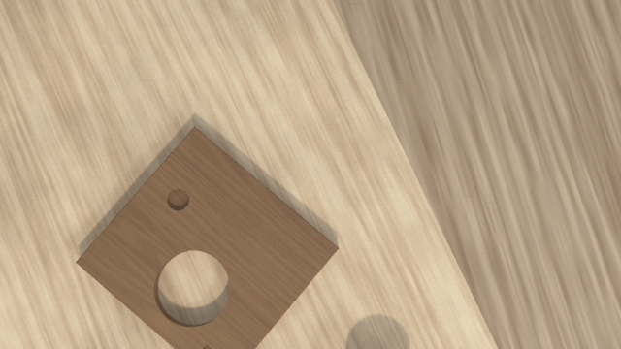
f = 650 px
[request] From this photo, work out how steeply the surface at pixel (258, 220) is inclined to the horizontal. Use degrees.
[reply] 0
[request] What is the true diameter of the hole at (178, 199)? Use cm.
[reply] 1.2
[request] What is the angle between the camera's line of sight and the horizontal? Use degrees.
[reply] 84
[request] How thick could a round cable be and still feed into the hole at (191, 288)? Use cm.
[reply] 4.0
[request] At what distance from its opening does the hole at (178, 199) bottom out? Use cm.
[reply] 0.3
